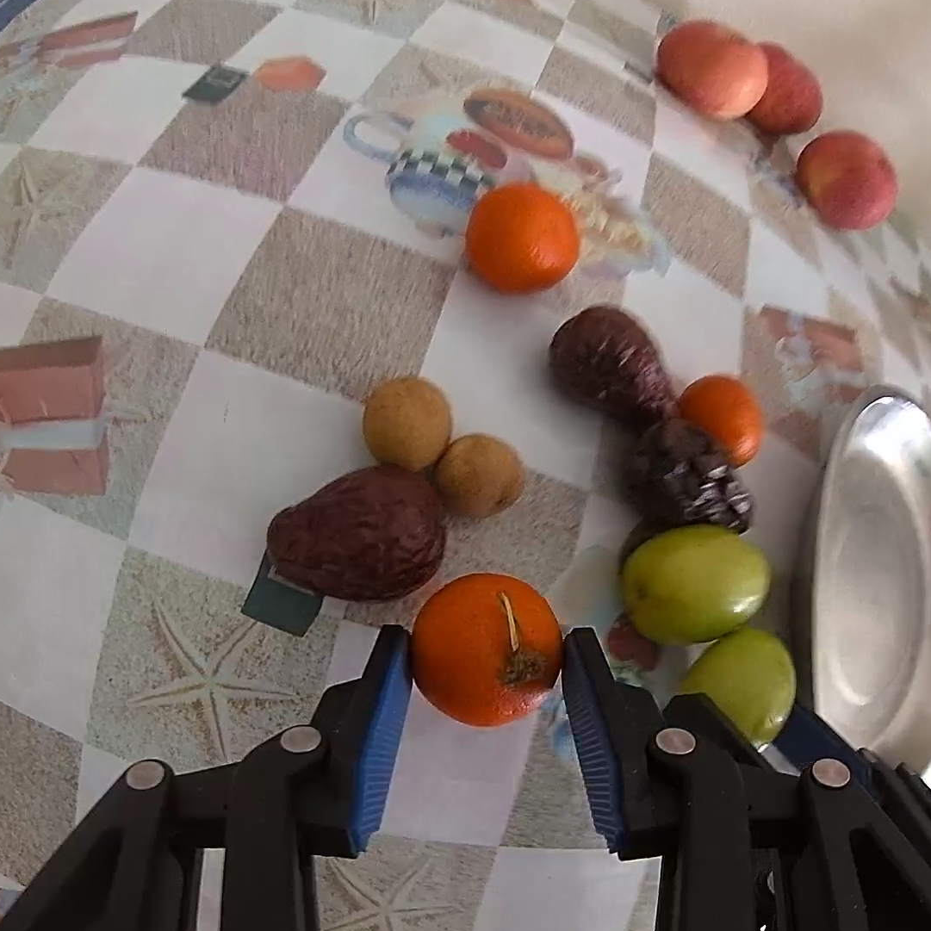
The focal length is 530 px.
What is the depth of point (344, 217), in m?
0.158
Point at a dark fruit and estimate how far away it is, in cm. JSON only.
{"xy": [679, 479], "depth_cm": 15.1}
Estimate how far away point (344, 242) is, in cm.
15.7
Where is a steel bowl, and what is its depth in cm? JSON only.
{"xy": [885, 661], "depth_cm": 23.2}
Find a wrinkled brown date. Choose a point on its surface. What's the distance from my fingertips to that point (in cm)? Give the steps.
Where the fingertips would meet: pixel (480, 637), depth: about 13.1 cm
Wrinkled brown date: pixel (369, 537), depth: about 12.2 cm
Forward = object depth - fingertip depth = 12.2 - 13.1 = -0.9 cm
Right of the fingertips: about -2.6 cm
Down from the fingertips: about -2.6 cm
Total distance = sqrt(forward^2 + right^2 + down^2) = sqrt((-0.9)^2 + (-2.6)^2 + (-2.6)^2) = 3.8 cm
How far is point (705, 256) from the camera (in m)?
0.215
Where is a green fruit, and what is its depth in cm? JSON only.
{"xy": [694, 584], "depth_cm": 14.7}
